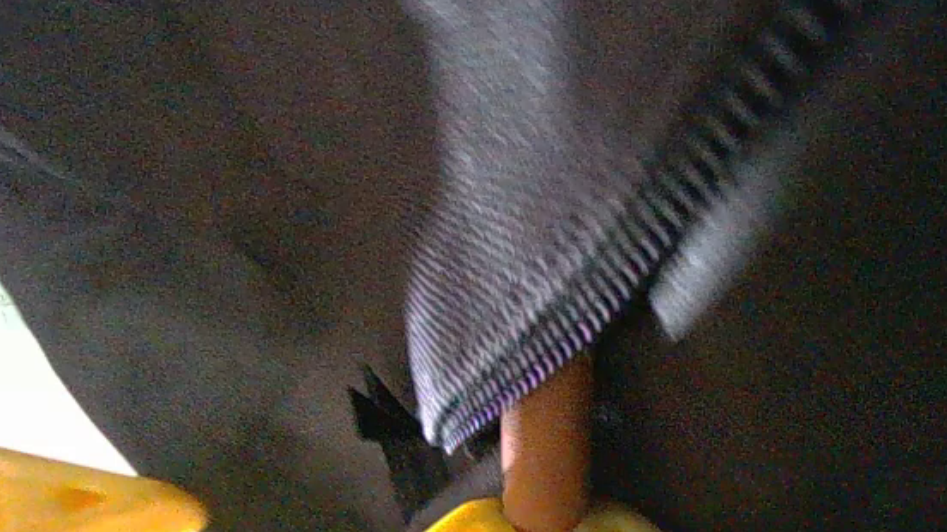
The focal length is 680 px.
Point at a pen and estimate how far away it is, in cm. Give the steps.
Pixel: (544, 448)
Edges: (500, 472), (585, 475)
Apparent size = √((585 − 500)² + (475 − 472)²) = 85 px
Physical size ≈ 1.0 cm
Depth = focal length × physical size ÷ apparent size = 680 × 1.0 ÷ 85 = 8.0 cm
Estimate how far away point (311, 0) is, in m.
0.09
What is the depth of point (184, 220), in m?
0.13
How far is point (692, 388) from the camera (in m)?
0.08
